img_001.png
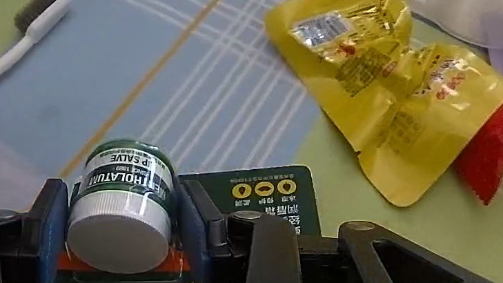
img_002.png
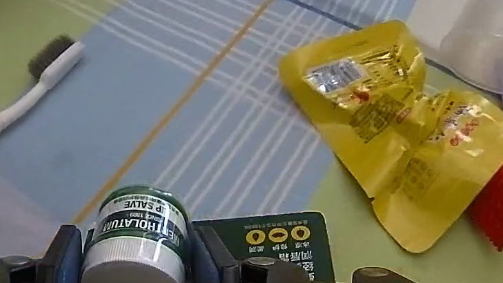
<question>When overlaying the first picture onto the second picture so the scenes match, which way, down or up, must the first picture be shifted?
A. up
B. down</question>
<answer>B</answer>
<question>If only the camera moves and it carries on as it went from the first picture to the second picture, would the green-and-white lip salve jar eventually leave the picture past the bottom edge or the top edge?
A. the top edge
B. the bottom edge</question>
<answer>B</answer>
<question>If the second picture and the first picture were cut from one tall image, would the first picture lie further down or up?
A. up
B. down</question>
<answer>B</answer>
